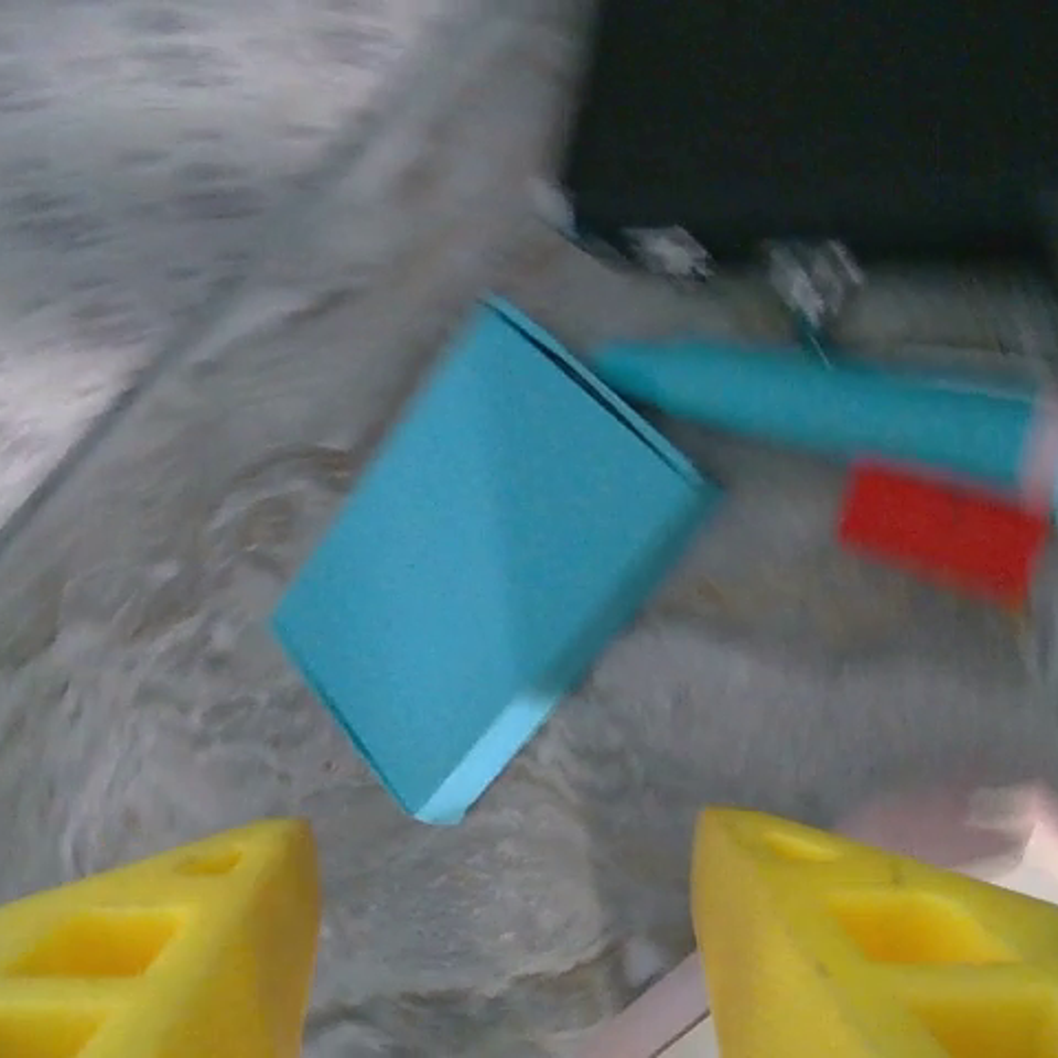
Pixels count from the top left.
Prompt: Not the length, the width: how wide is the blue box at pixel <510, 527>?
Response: Around 13.8 cm across.

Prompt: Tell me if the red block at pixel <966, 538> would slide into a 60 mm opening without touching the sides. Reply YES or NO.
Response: YES

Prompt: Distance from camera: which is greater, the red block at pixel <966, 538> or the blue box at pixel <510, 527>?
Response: The blue box is the more distant one.

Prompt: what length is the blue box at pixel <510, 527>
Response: I'd say 19.6 cm.

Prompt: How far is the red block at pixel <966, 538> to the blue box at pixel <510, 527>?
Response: Around 17.2 cm, point to point.

